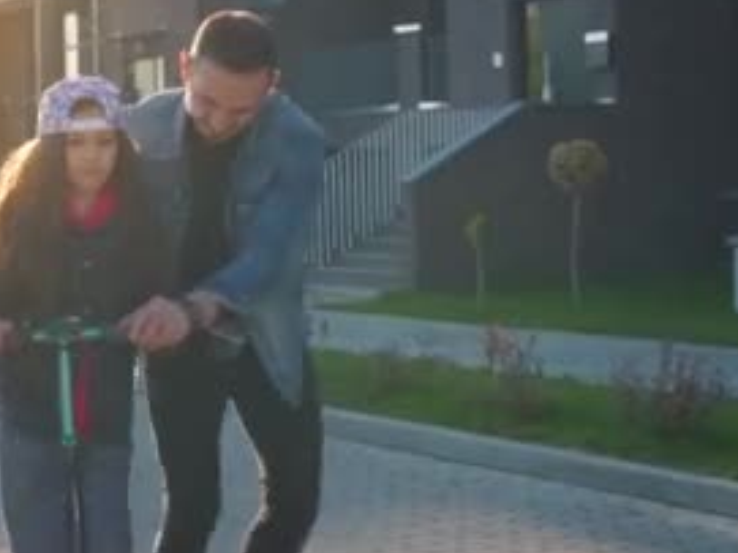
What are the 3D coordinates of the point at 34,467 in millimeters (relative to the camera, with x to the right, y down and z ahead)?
(-830, 472, 4707)

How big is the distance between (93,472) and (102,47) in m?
28.4

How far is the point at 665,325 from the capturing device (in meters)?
15.8

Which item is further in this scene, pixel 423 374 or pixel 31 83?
pixel 31 83

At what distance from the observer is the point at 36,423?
185 inches

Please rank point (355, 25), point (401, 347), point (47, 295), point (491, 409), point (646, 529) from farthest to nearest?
1. point (355, 25)
2. point (401, 347)
3. point (491, 409)
4. point (646, 529)
5. point (47, 295)

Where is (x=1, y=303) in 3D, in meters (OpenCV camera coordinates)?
(-0.91, 0.07, 4.67)

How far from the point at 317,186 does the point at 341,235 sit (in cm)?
1730

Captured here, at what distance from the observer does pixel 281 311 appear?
5.02 m

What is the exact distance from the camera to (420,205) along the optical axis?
64.5 ft

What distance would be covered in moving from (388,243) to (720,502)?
12574 mm

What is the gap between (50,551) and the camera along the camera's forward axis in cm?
472

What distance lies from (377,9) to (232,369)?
79.2ft

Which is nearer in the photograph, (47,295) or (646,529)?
(47,295)

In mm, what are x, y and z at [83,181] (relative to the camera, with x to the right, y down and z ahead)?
(-706, -235, 4685)

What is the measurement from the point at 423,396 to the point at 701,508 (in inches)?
129

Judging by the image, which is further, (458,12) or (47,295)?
(458,12)

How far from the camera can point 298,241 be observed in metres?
4.97

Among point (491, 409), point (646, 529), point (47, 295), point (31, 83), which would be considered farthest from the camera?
point (31, 83)

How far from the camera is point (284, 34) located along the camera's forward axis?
28200 mm

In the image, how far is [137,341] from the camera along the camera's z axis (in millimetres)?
4527

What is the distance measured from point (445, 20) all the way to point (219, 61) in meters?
21.9

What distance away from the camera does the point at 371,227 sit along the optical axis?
72.4 feet
